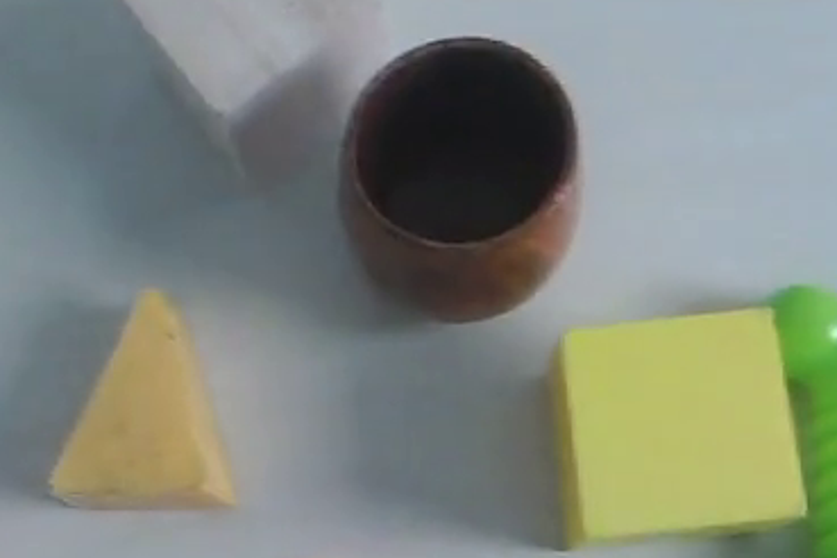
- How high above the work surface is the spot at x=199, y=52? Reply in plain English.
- Its height is 3.1 inches.
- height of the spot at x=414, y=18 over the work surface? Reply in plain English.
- Its height is 0.0 inches.
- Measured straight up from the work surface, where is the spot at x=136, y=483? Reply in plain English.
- It's 1.2 inches up.
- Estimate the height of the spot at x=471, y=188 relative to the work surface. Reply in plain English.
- Its height is 1.1 inches.
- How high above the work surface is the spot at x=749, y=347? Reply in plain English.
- It's 2.3 inches up.
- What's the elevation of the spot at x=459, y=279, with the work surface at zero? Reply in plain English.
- It's 2.7 inches up.
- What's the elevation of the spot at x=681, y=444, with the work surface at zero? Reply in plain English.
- Its height is 2.3 inches.
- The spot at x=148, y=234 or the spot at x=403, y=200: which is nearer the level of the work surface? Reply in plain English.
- The spot at x=148, y=234 is lower.
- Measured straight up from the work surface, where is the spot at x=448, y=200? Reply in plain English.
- It's 1.0 inches up.
